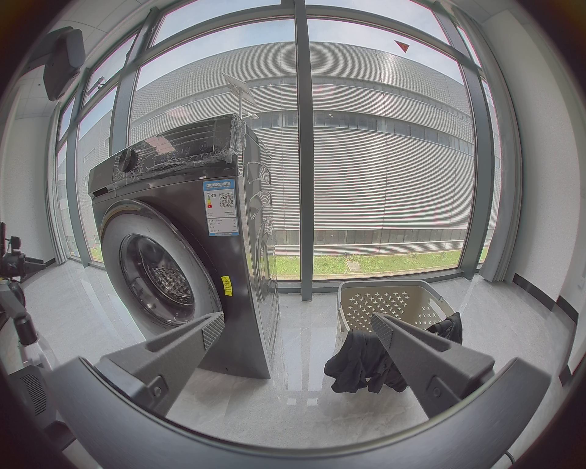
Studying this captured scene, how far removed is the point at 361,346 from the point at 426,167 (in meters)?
1.14

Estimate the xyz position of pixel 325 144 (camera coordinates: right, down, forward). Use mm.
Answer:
(181, -510, 813)

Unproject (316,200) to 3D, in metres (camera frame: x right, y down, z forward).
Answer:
(0.133, -0.199, 0.915)

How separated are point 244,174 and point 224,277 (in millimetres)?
221

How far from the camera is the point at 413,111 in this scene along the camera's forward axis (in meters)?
0.70

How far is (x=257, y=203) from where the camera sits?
39.6 cm

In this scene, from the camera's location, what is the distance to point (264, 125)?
2.575 ft

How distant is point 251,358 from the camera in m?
0.42

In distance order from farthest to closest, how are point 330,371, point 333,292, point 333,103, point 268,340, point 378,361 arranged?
point 333,292 → point 333,103 → point 268,340 → point 330,371 → point 378,361

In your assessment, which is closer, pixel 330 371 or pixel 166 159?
pixel 166 159

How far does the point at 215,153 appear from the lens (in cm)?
24.2

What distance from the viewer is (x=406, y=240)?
38.47 inches

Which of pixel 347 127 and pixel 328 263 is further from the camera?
pixel 328 263

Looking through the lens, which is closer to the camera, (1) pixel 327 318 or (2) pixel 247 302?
(2) pixel 247 302

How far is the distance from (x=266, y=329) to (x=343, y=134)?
100.5cm

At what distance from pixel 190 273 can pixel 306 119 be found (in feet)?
2.54

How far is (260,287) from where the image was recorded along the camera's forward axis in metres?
0.42

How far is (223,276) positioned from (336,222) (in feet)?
2.52

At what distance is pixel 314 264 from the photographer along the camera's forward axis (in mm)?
1039

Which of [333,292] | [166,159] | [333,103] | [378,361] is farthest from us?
[333,292]

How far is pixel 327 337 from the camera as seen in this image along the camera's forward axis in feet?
2.20

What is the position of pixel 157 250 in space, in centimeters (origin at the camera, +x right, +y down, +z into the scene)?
(-38.6, 4.5, 36.2)

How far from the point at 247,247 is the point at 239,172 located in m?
0.15
